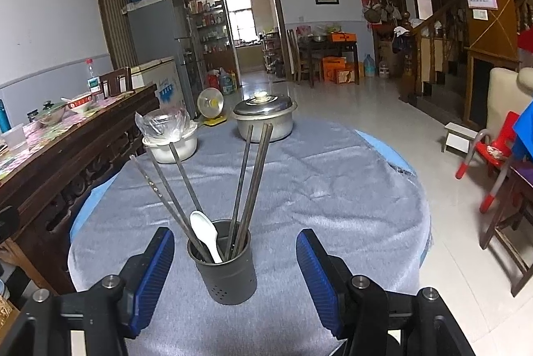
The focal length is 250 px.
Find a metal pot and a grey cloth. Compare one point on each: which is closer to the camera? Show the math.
Metal pot: at (264, 108), depth ~ 74.7 cm
Grey cloth: at (325, 180), depth ~ 54.4 cm
Compare the depths: 54.4 < 74.7
Closer: grey cloth
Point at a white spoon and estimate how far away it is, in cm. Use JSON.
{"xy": [204, 228], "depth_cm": 31.6}
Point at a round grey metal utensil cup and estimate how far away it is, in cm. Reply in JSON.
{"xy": [229, 281], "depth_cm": 29.1}
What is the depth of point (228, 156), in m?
0.742
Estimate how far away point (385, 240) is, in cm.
35.5
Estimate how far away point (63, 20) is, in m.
1.586
